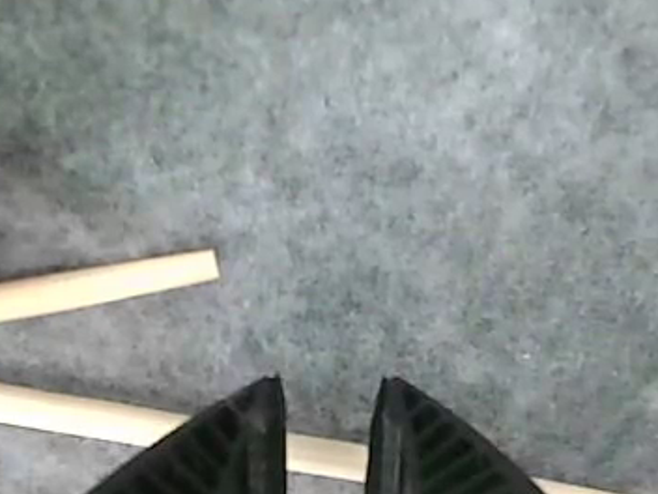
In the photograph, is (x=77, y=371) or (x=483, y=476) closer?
(x=483, y=476)

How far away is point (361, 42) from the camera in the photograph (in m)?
0.122

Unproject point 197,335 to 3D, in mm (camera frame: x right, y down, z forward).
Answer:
(-21, 14, 132)

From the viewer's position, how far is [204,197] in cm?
12.7

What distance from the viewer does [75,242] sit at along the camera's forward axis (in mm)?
127

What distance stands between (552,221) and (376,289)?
0.096 feet

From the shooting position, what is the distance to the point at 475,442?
112mm

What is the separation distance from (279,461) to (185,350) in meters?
0.025

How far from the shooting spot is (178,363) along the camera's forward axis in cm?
13.3

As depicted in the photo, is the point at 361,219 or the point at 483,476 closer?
the point at 483,476

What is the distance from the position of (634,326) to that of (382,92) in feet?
0.181

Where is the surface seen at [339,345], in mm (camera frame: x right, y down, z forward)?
(2, 16, 133)

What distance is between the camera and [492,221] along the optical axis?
0.426ft

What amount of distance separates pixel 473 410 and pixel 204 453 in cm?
4.9

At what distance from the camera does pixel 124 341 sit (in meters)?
0.131

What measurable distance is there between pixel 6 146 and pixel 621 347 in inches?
3.90

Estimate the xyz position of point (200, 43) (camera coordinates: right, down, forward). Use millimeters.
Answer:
(-18, -29, 121)

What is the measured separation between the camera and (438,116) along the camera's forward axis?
0.412 ft

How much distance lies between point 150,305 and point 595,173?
7.1cm

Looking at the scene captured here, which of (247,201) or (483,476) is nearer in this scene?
(483,476)

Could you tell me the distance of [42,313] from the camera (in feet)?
0.418
